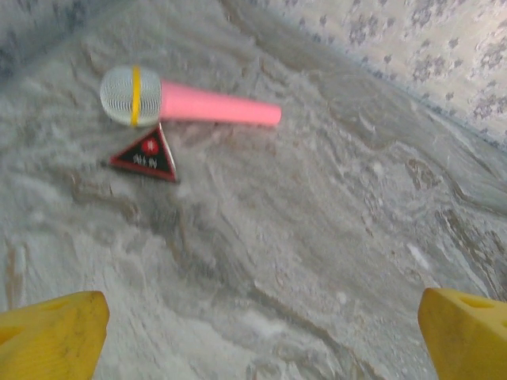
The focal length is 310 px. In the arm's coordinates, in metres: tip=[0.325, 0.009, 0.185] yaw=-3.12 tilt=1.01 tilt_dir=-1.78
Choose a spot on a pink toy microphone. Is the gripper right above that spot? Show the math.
Pink toy microphone: pixel (136, 98)
Going straight down, the gripper lands at: (185, 344)
Offset right in the image ≈ -0.070 m
Offset up in the image ≈ 0.185 m
Image right, in the arm's axes = (cos(yaw), sin(yaw)) = (cos(-3.12), sin(-3.12)) = (-1.000, -0.022)
Image up, in the arm's axes = (-sin(yaw), cos(yaw)) = (0.022, -1.000)
Move = offset right × image right + offset up × image up = -0.070 × (-1.000, -0.022) + 0.185 × (0.022, -1.000) = (0.074, -0.183) m
New position = tip + move = (0.325, 0.009) + (0.074, -0.183) = (0.399, -0.174) m
Length of the move = √(0.074² + (-0.183)²) = 0.197 m
Lined up (within 0.02 m)? 0.197 ≥ 0.02, so no
